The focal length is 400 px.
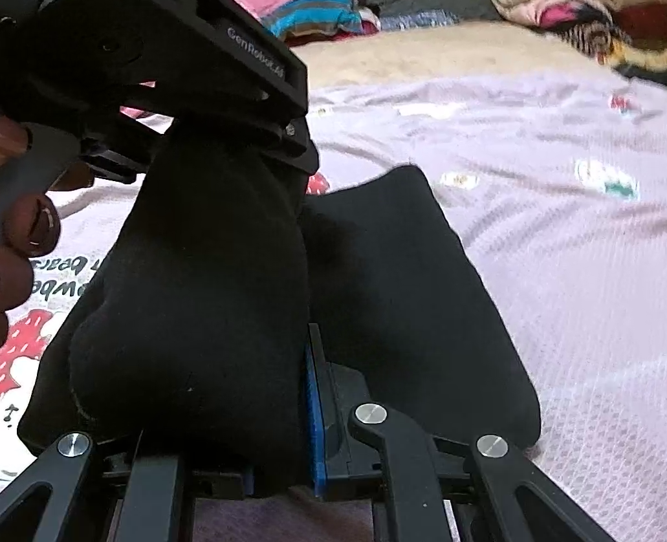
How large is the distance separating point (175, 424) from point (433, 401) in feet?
0.371

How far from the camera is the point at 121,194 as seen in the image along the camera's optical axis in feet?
1.221

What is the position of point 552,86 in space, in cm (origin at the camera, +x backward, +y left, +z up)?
(-48.4, -33.9, 26.3)

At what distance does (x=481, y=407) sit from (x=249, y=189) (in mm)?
123

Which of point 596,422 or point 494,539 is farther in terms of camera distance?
point 596,422

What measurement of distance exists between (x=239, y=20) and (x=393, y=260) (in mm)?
164

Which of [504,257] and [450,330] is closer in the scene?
[450,330]

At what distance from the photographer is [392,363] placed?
0.170 metres

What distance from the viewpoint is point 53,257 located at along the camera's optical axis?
0.307 metres

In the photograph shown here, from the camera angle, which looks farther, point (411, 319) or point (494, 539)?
point (411, 319)

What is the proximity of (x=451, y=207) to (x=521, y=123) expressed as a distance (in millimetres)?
211

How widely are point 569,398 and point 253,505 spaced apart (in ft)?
0.454

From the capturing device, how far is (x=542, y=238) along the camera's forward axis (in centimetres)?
24.0

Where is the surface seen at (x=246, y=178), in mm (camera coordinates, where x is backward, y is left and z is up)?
(-112, 25, 27)

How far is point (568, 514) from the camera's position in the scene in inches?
2.00

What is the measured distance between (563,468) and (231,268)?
144 millimetres

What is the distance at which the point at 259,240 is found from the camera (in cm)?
10.6

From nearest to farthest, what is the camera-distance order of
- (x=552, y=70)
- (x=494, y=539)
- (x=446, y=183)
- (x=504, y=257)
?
1. (x=494, y=539)
2. (x=504, y=257)
3. (x=446, y=183)
4. (x=552, y=70)

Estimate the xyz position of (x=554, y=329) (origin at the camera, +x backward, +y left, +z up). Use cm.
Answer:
(-18.3, -11.6, -3.2)

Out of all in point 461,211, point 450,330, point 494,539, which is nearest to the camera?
point 494,539

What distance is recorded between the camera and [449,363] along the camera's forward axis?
0.554 feet

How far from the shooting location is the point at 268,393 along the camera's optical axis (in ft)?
0.270

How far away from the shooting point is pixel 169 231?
0.296 feet
